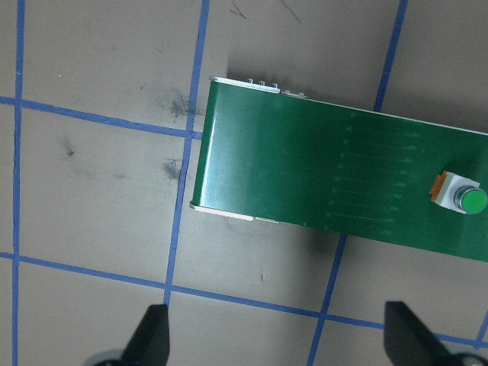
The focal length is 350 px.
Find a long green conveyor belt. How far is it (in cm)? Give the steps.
Pixel: (288, 159)
Edge pixels: (338, 232), (360, 110)
Apparent span = √((360 − 338)² + (232 − 110)²) = 124 px
Actual span ≈ 14.5 cm
Distance from the camera = focal length × actual span ÷ apparent span = 350 × 14.5 ÷ 124 = 40.9 cm
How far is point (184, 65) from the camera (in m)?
0.462
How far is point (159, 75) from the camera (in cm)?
46.7
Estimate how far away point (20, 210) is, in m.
0.522
